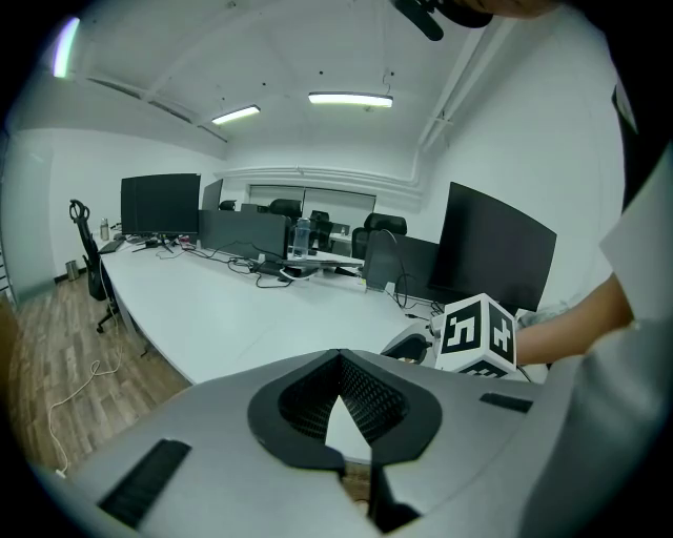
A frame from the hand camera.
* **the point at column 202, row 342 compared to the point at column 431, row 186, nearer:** The point at column 202, row 342
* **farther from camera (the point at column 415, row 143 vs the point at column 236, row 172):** The point at column 236, row 172
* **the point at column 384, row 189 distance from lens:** 3.10 m
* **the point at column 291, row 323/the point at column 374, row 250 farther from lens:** The point at column 374, row 250
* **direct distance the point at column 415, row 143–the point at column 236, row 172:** 4.27 m
